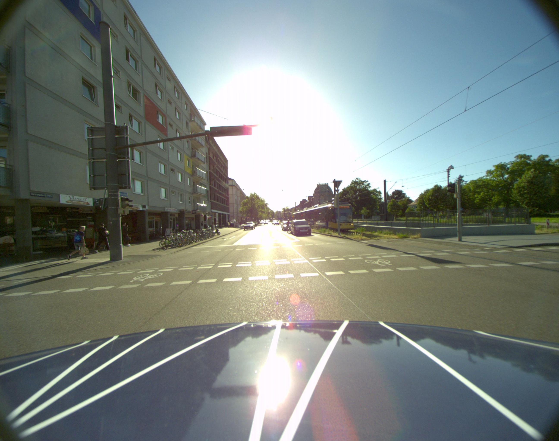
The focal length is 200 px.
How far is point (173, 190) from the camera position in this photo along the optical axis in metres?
24.2

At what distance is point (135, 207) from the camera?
17106 mm

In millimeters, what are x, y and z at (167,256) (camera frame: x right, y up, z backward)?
(-6557, -1961, -11422)

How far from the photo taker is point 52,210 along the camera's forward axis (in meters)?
13.3

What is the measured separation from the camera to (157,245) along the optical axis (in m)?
16.5

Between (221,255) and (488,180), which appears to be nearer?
(221,255)

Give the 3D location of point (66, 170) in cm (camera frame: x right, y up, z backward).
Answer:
(-1234, 299, -1131)

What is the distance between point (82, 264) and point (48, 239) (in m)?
11.1

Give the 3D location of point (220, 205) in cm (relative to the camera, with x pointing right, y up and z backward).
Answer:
(-1471, 414, -4778)

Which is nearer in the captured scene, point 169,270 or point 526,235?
point 169,270

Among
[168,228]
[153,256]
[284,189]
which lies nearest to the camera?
[153,256]

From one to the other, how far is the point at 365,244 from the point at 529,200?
3165 cm

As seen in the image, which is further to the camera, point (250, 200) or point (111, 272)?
point (250, 200)

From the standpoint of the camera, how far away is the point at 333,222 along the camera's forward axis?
20592 mm

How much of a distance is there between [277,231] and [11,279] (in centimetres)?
2446

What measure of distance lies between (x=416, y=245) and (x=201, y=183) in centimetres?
3304

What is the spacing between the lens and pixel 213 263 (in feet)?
27.9

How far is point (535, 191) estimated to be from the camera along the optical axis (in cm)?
2517

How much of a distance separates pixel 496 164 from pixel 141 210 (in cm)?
8751

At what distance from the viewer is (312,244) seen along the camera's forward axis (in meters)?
13.0

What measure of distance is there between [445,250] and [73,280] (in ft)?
49.1

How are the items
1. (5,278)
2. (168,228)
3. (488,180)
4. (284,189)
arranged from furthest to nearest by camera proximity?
(488,180), (284,189), (168,228), (5,278)

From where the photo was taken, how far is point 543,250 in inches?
313
